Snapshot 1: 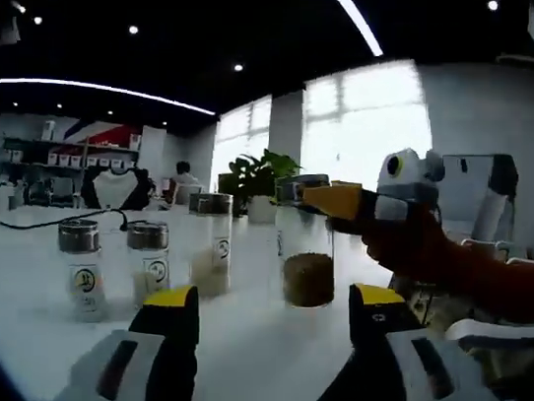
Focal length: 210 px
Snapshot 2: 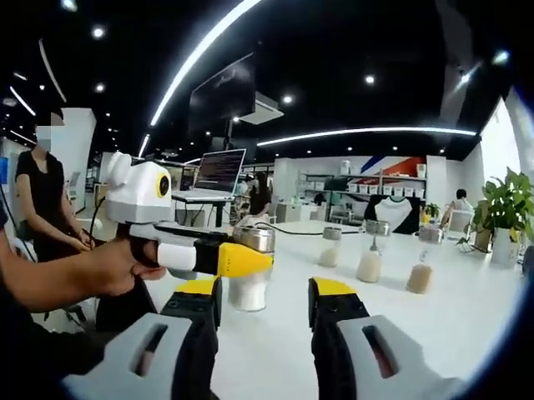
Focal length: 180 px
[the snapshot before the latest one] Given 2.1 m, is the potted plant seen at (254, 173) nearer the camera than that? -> yes
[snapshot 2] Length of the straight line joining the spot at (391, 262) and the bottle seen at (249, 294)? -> roughly 0.44 m
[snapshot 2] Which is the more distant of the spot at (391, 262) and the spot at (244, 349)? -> The spot at (391, 262).
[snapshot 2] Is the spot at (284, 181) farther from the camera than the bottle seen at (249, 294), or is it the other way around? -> The spot at (284, 181) is more distant.
